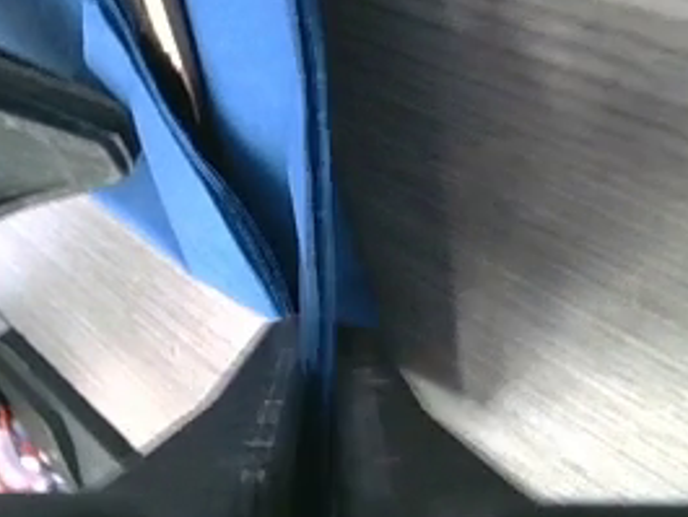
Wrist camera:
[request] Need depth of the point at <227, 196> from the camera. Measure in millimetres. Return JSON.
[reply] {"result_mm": 200}
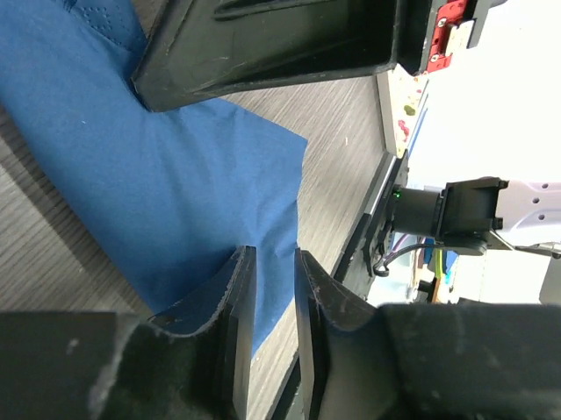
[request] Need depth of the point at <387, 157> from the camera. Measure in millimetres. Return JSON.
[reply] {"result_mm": 452}
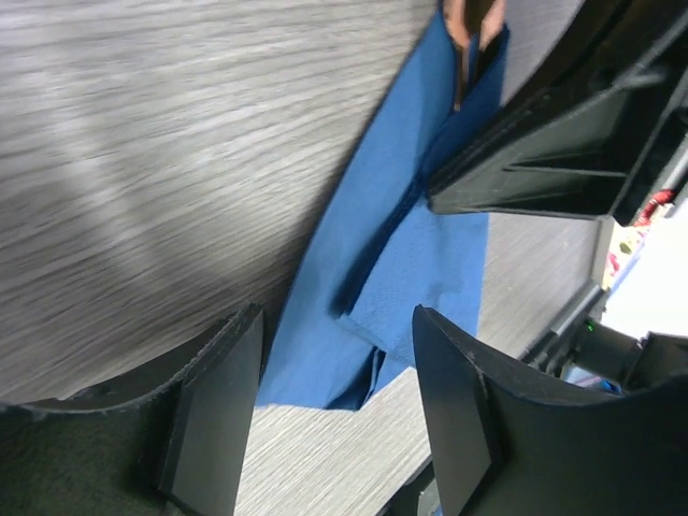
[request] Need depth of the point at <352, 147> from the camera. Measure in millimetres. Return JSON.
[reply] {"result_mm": 160}
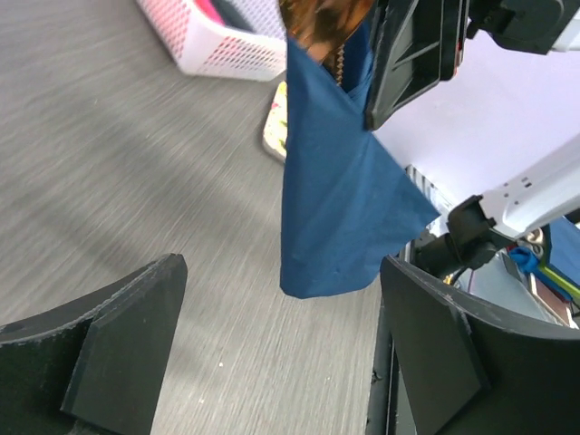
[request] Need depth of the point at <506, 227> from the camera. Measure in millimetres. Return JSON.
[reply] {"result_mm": 491}
